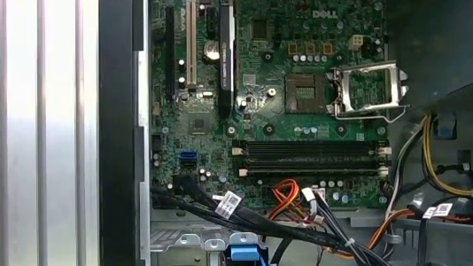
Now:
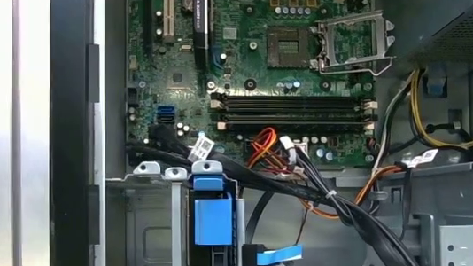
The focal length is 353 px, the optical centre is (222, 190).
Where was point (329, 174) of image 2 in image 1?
[344, 214]
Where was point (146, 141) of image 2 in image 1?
[170, 186]
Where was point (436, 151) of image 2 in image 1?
[451, 205]
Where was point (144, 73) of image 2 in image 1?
[167, 118]
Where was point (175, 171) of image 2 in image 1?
[214, 242]
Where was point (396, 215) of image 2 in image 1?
[410, 259]
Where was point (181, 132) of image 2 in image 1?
[203, 177]
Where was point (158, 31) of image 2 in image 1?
[181, 79]
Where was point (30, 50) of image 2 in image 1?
[55, 95]
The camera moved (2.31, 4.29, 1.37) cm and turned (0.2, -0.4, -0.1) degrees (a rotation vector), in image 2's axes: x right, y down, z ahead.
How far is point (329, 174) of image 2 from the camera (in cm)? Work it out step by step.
Same point in image 1: (344, 214)
Lens distortion: small
With the camera's turn undone = (344, 214) rotated by (-0.2, 0.4, 0.1) degrees = (347, 216)
Shift in y = 216 - 174 = 42 px
Pixels from centre = 216 - 190 = 26 px
Depth = (focal length · move down - pixels from centre · move ahead) / shift = (353 · 4.29 - 26 · 1.37) / 42 = (1514.37 - 35.62) / 42 = 1478.75 / 42 = 35.2 cm
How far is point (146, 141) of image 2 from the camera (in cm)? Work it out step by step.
Same point in image 1: (170, 186)
Lens distortion: small
With the camera's turn undone = (170, 186) rotated by (-0.2, 0.4, 0.1) degrees = (173, 187)
Shift in y = 187 - 141 = 46 px
Pixels from centre = 187 - 190 = -3 px
Depth = (focal length · move down - pixels from centre · move ahead) / shift = (353 · 4.29 - (-3) · 1.37) / 46 = (1514.37 - (-4.11)) / 46 = 1518.48 / 46 = 33.0 cm
